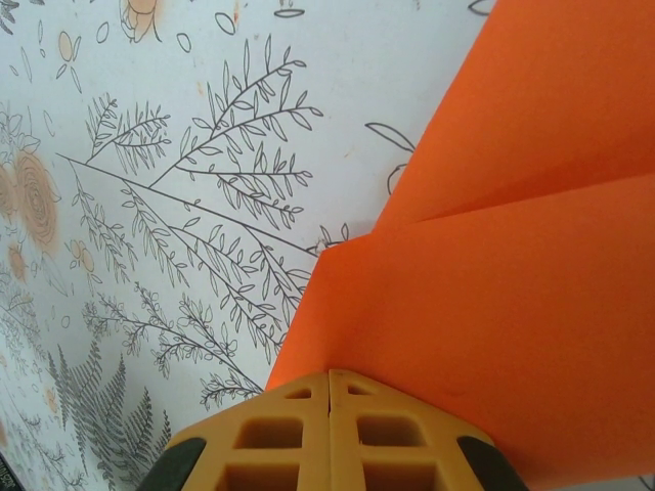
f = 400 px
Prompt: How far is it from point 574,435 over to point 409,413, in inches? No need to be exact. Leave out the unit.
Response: 1

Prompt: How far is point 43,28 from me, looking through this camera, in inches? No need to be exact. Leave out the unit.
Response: 6

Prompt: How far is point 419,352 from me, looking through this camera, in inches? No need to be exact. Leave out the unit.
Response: 3

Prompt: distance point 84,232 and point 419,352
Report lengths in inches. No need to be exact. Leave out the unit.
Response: 6

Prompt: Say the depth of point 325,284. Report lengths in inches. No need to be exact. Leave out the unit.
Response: 3

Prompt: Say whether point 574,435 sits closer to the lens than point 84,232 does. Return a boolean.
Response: True

